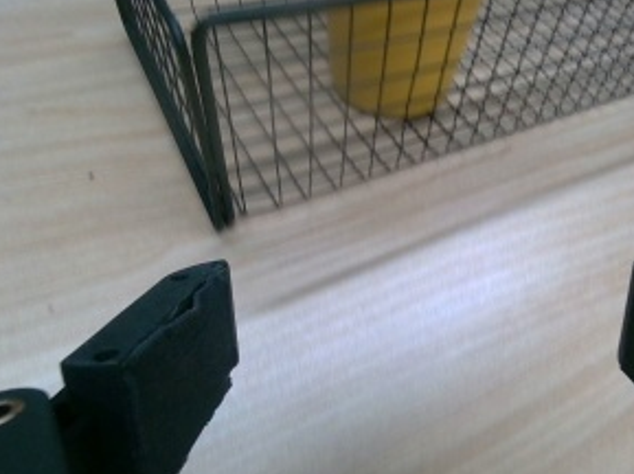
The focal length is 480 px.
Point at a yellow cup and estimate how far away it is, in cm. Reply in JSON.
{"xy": [400, 36], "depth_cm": 18.9}
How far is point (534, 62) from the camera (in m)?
0.267
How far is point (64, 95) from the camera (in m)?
0.209
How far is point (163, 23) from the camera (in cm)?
13.2
